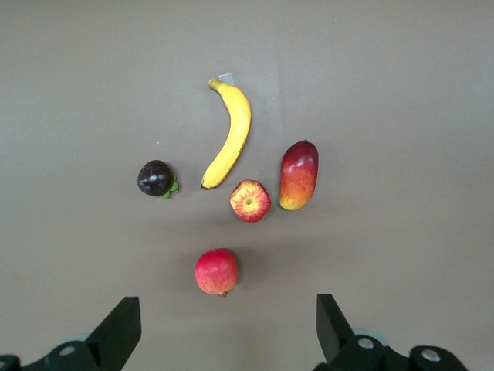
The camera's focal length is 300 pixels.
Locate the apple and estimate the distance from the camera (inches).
[250, 201], 20 inches
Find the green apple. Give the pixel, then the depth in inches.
Can't see any green apple
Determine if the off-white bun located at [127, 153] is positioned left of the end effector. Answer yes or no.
Not in frame
